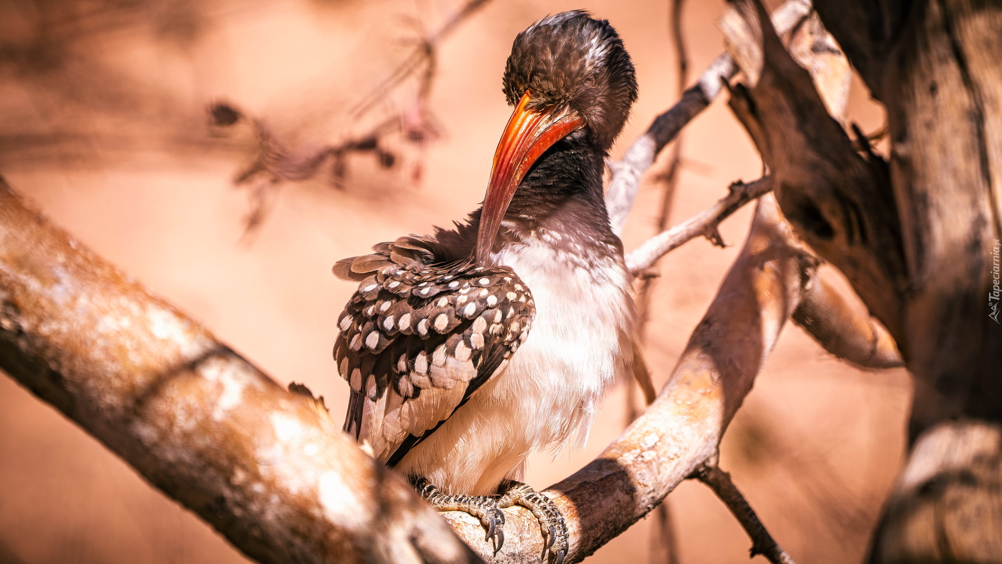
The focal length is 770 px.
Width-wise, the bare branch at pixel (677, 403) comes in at 42 mm.
